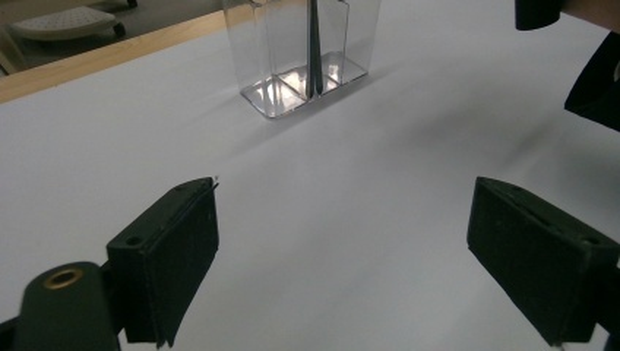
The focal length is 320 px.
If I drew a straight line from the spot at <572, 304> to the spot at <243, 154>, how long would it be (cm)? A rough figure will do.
around 23 cm
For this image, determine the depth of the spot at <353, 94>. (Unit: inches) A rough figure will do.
around 12 in
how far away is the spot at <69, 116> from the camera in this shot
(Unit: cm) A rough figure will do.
around 29 cm
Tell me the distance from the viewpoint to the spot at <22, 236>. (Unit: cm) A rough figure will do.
around 21 cm
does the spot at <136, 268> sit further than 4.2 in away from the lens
no
